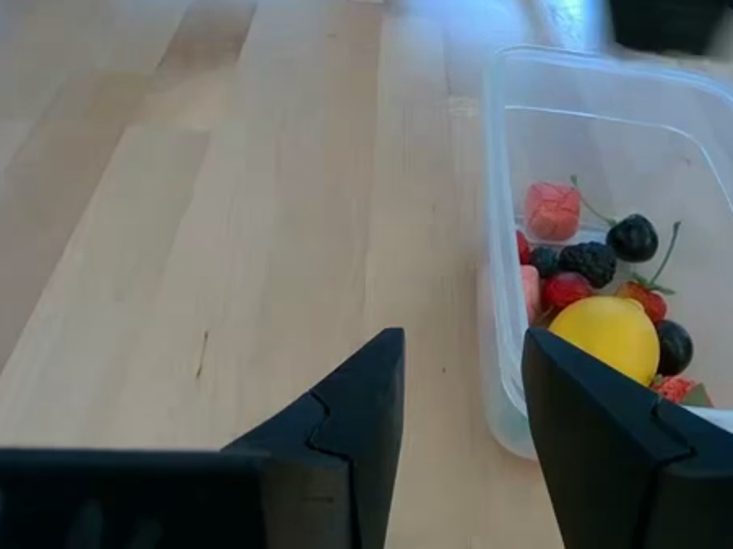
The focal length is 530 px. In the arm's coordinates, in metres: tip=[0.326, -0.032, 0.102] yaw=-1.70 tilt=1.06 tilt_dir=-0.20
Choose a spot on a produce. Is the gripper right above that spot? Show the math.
Produce: at (587, 259)
Going straight down, the gripper lands at: (389, 513)
Offset right in the image ≈ 0.096 m
Offset up in the image ≈ 0.120 m
Image right, in the arm's axes = (cos(yaw), sin(yaw)) = (cos(-1.70), sin(-1.70)) = (-0.129, -0.992)
Image up, in the arm's axes = (-sin(yaw), cos(yaw)) = (0.992, -0.129)
Move = offset right * image right + offset up * image up = 0.096 * (-0.129, -0.992) + 0.120 * (0.992, -0.129) = (0.107, -0.111) m
New position = tip + move = (0.326, -0.032) + (0.107, -0.111) = (0.433, -0.143) m
Distance to move = sqrt(0.107^2 + (-0.111)^2) = 0.154 m
Lined up (within 0.02 m)? 0.154 >= 0.02, so no
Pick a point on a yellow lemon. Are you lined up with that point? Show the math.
Yellow lemon: at (605, 324)
Going straight down, the gripper lands at: (389, 513)
Offset right in the image ≈ 0.088 m
Offset up in the image ≈ 0.072 m
Image right, in the arm's axes = (cos(yaw), sin(yaw)) = (cos(-1.70), sin(-1.70)) = (-0.129, -0.992)
Image up, in the arm's axes = (-sin(yaw), cos(yaw)) = (0.992, -0.129)
Move = offset right * image right + offset up * image up = 0.088 * (-0.129, -0.992) + 0.072 * (0.992, -0.129) = (0.060, -0.097) m
New position = tip + move = (0.326, -0.032) + (0.060, -0.097) = (0.386, -0.129) m
Distance to move = sqrt(0.060^2 + (-0.097)^2) = 0.114 m
Lined up (within 0.02 m)? 0.114 >= 0.02, so no
